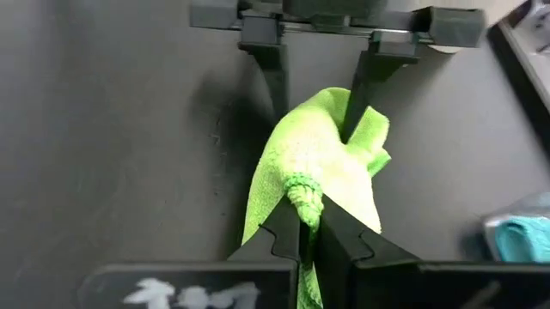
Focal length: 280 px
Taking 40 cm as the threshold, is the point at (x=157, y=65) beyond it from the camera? No
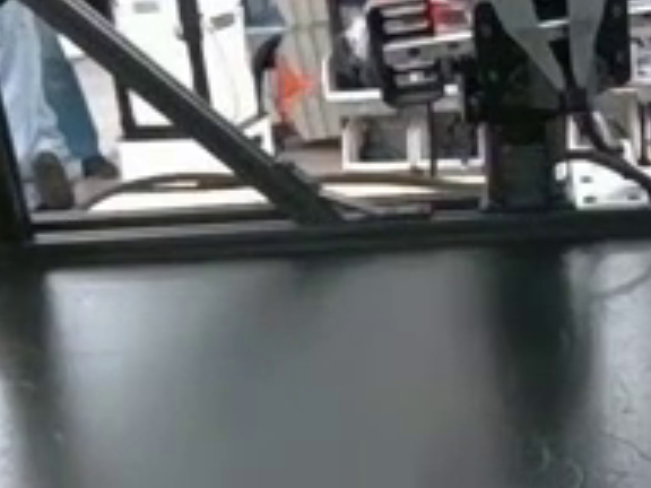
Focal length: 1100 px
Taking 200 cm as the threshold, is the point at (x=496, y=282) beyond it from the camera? No
